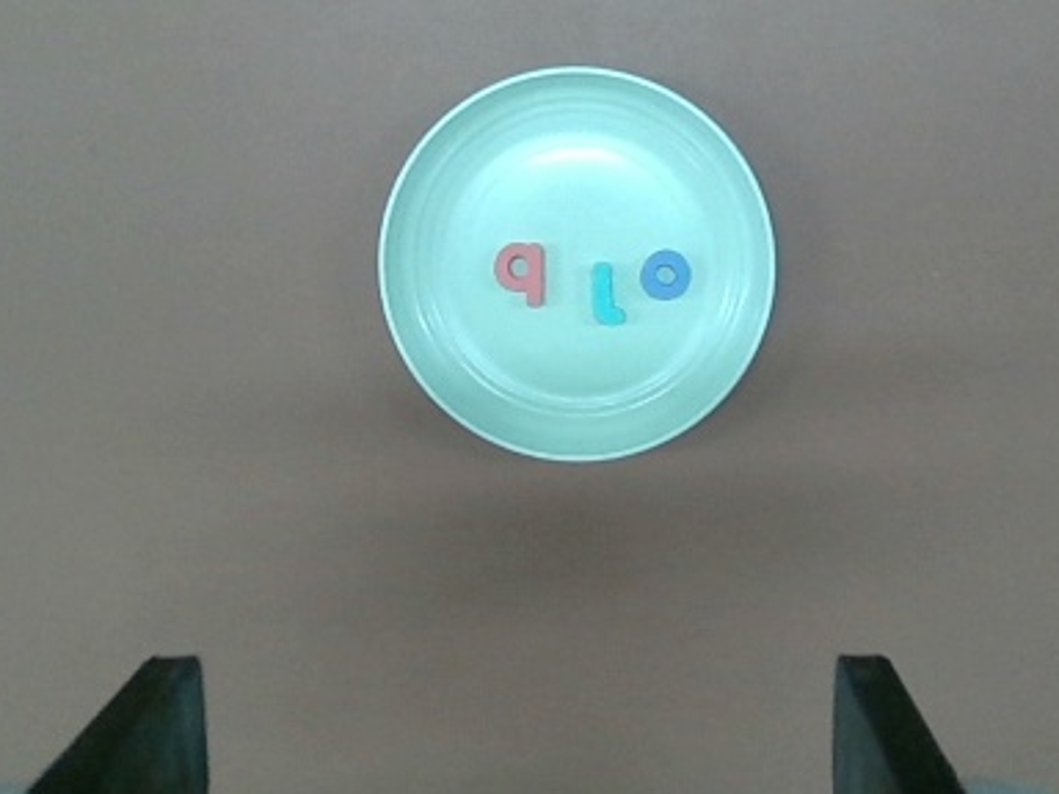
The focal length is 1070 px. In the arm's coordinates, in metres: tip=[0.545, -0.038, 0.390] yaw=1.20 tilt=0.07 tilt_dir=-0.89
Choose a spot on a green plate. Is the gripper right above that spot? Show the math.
Green plate: at (577, 263)
Spot straight below the gripper: (598, 283)
Gap right in the picture: about -0.011 m
Gap up in the picture: about 0.011 m
Picture right, in the arm's axes = (cos(yaw), sin(yaw)) = (cos(1.20), sin(1.20)) = (0.362, 0.932)
Picture up, in the arm's axes = (-sin(yaw), cos(yaw)) = (-0.932, 0.362)
Move = gap right * picture right + gap up * picture up = -0.011 * (0.362, 0.932) + 0.011 * (-0.932, 0.362) = (-0.014, -0.006) m
New position = tip + move = (0.545, -0.038) + (-0.014, -0.006) = (0.531, -0.044) m
Length of the move = sqrt((-0.014)^2 + (-0.006)^2) = 0.015 m
Lined up (within 0.02 m)? 0.015 < 0.02, so yes
